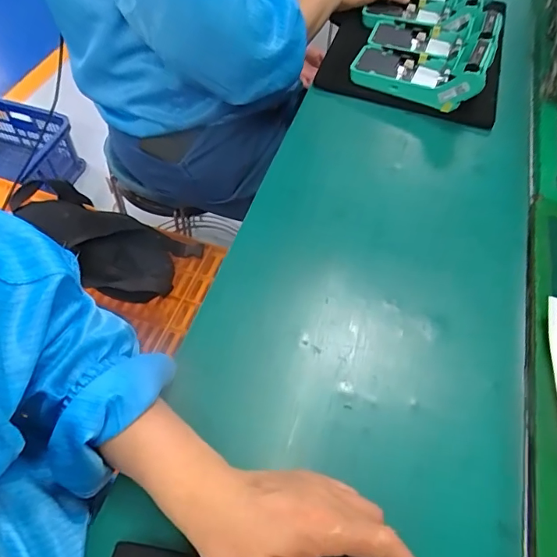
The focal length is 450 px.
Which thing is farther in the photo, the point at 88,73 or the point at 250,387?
the point at 88,73

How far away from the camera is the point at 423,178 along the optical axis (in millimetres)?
562

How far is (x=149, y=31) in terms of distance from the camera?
1.873 ft

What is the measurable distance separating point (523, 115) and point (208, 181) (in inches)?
18.65

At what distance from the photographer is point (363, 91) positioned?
24.44 inches

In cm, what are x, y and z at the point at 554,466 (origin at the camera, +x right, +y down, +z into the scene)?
(21.3, 14.6, 34.7)

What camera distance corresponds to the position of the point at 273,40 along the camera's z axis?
0.554 metres

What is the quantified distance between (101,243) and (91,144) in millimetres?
1008

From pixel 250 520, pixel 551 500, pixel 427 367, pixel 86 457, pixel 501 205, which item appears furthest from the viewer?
pixel 501 205

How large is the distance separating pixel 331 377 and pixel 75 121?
4.984 feet

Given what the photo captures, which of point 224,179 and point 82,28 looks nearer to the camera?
point 82,28

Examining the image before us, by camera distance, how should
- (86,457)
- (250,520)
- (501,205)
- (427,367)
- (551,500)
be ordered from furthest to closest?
(501,205), (427,367), (551,500), (86,457), (250,520)

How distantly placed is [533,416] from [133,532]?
0.327 meters

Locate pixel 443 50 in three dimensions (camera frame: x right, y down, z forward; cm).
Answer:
(24.8, -34.3, 67.5)

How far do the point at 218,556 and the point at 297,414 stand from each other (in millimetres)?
135

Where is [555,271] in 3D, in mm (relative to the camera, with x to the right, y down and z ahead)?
(280, -8, 454)

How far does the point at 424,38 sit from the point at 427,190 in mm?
287

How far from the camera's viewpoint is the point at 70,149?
147.4 centimetres

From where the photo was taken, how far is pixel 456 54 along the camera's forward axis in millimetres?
632

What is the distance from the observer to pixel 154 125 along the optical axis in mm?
709

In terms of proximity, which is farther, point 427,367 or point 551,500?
point 427,367

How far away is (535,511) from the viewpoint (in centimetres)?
33.0

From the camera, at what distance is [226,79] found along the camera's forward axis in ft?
1.947
